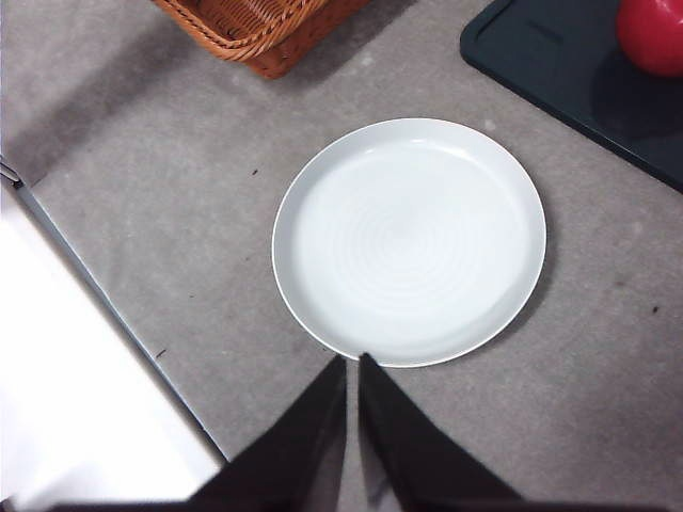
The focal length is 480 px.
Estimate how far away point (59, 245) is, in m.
0.411
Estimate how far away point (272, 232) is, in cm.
37.1
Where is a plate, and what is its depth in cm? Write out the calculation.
Position in the image: (409, 232)
Opposite edges: (272, 242), (544, 242)
Apparent size = 544 - 272 = 272 px
Actual size ≈ 18.5 cm
Distance from the camera = focal length · actual size / apparent size = 480 · 18.5 / 272 = 32.6 cm
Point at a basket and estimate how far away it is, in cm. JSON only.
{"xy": [267, 34], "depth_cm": 36.8}
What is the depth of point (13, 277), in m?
0.404
